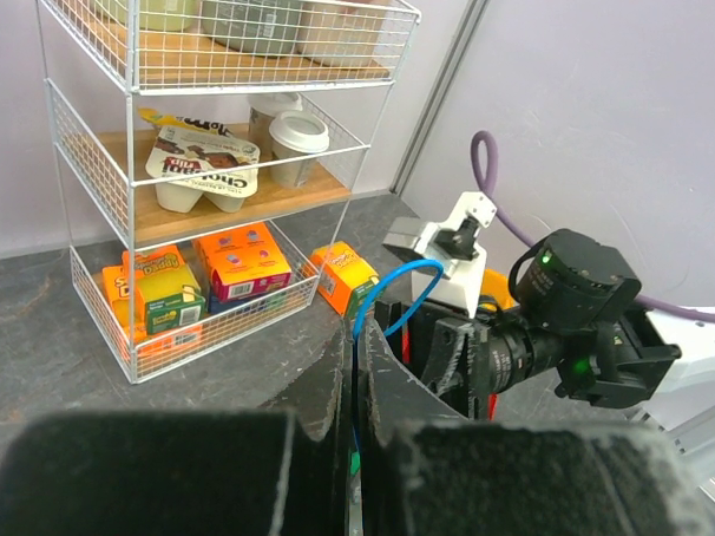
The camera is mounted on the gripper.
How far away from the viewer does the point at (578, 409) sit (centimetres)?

The point at (578, 409) sits 81.1cm from the camera.

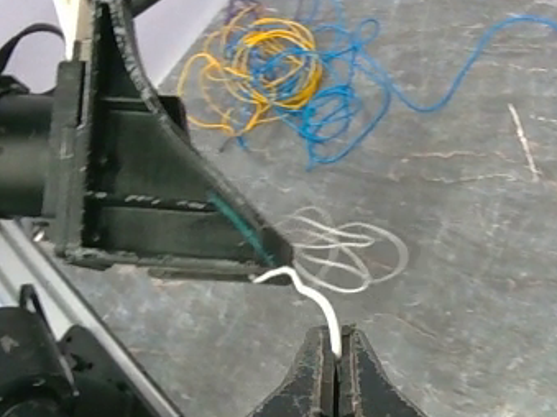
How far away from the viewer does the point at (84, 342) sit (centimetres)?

The point at (84, 342) sits 56.0cm from the camera.

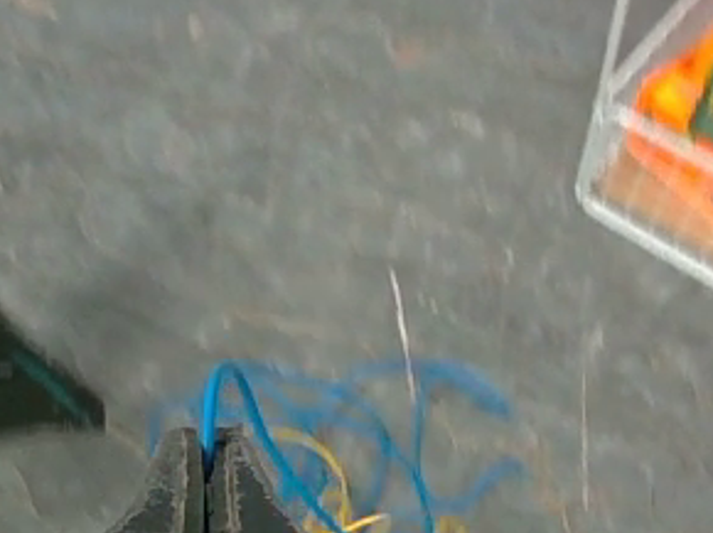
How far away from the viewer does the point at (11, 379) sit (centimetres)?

The point at (11, 379) sits 31.3cm from the camera.

